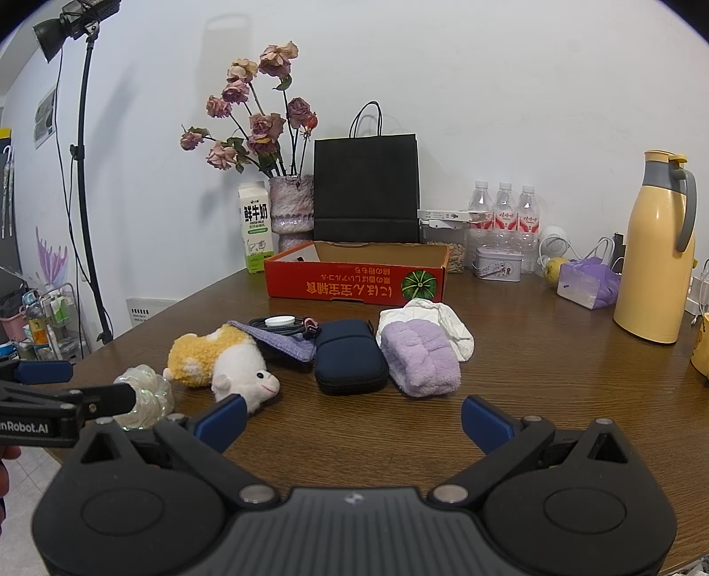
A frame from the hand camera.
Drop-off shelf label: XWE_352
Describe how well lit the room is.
Bright and evenly lit
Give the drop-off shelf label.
XWE_352
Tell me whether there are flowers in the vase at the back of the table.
Yes, there are.
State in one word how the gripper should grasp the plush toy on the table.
Gently
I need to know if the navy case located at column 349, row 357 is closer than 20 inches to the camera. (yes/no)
yes
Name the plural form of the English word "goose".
Geese
